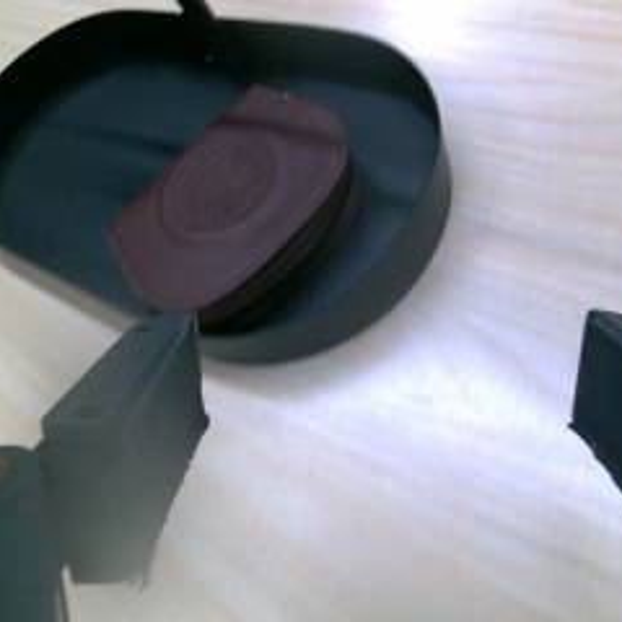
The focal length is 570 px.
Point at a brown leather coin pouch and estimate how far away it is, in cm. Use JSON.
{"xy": [237, 221], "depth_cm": 22.1}
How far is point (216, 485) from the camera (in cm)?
20.6
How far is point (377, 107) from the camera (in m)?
0.258
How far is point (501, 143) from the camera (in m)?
0.232
